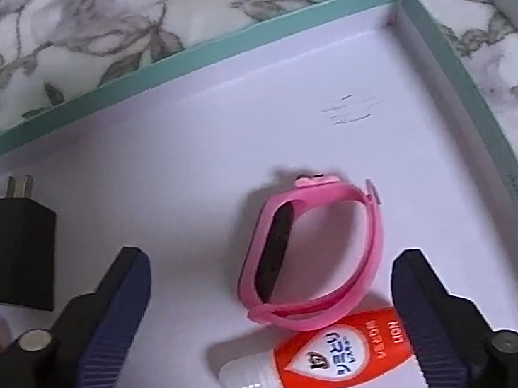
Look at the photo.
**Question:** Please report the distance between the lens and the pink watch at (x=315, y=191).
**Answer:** 17.1 cm.

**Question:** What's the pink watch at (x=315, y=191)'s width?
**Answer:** 4.9 cm.

